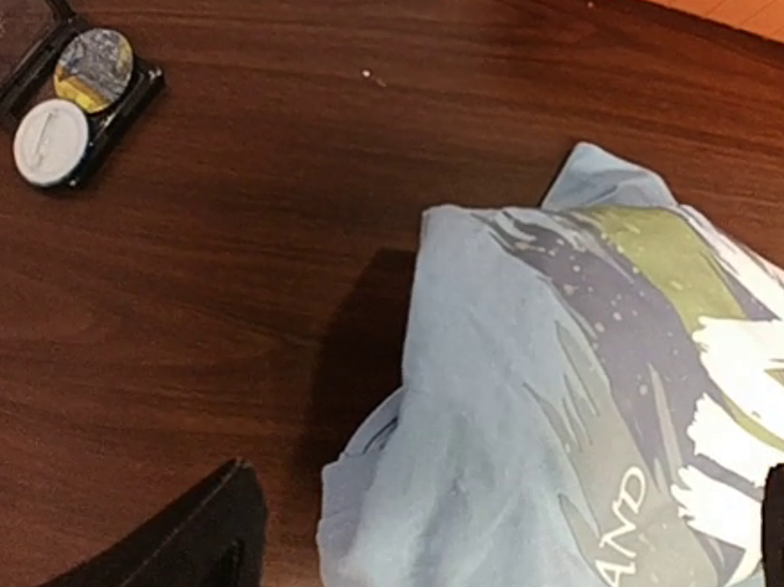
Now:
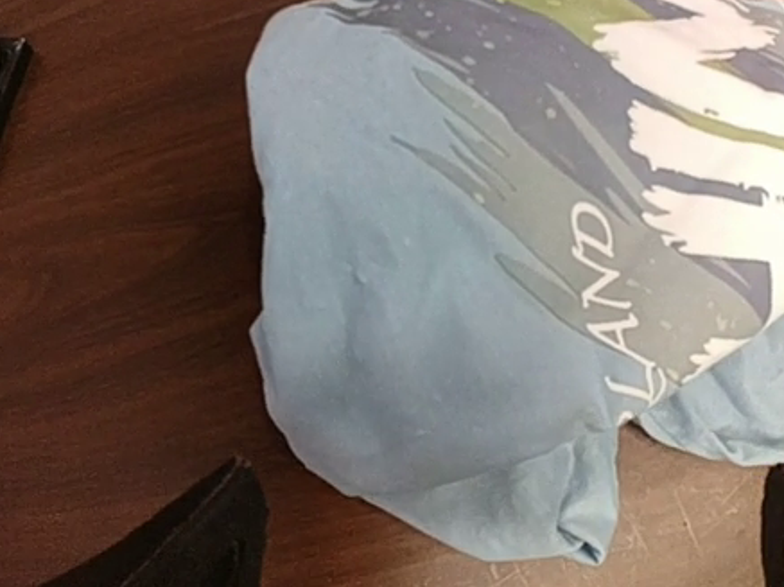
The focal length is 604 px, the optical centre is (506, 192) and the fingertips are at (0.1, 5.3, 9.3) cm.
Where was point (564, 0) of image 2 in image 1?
[684, 285]
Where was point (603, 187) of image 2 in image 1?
[654, 458]
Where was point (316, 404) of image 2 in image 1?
[383, 576]
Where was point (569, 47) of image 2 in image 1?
[675, 333]
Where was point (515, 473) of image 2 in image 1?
out of view
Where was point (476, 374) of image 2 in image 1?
out of view
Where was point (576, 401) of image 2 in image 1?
out of view
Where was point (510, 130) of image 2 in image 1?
[609, 396]
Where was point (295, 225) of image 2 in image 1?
[423, 429]
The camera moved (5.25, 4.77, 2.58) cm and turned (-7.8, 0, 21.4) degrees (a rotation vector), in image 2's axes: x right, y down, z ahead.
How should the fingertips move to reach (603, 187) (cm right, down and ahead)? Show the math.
Same point in image 1: (654, 458)
Lens distortion: too large to triangulate
Depth ~ 17.5 cm
Right of the camera = (x - centre x) * depth / focal length = (603 - 506) * 17.5 / 604 = 2.8 cm
Down from the camera = (y - centre y) * depth / focal length = (187 - 192) * 17.5 / 604 = -0.1 cm
From the fingertips = (right, down, depth) - fingertips = (2.8, -0.1, 17.5) - (0.1, 5.3, 9.3) = (2.7, -5.4, 8.2) cm
Between the fingers? no
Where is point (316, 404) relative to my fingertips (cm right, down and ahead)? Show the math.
Same point in image 1: (383, 576)
Lens distortion: too large to triangulate
Depth ~ 16.1 cm
Right of the camera ~ -5.5 cm
Down from the camera ~ 6.1 cm
From the fingertips = (right, down, depth) - fingertips = (-5.5, 6.1, 16.1) - (0.1, 5.3, 9.3) = (-5.6, 0.8, 6.8) cm
Between the fingers? no
